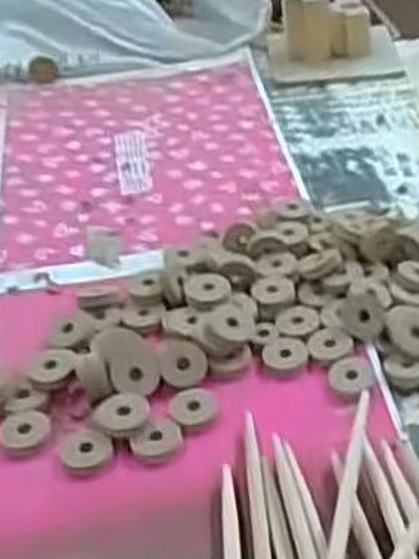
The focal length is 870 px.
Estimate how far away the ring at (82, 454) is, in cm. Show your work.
Edges: (58, 451), (114, 451)
Physical size ≈ 3.8 cm
Apparent size = 114 - 58 = 56 px
Distance = focal length · physical size / apparent size = 870 · 3.8 / 56 = 59.0 cm
